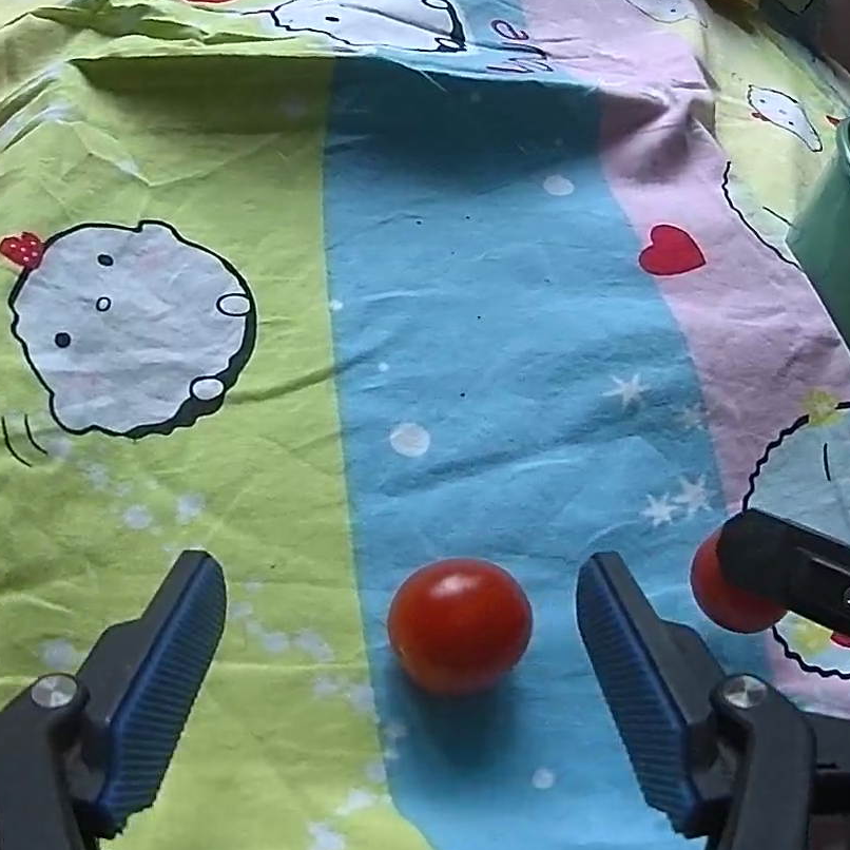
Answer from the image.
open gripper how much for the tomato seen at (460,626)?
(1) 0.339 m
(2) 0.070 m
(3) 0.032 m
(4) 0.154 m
(3) 0.032 m
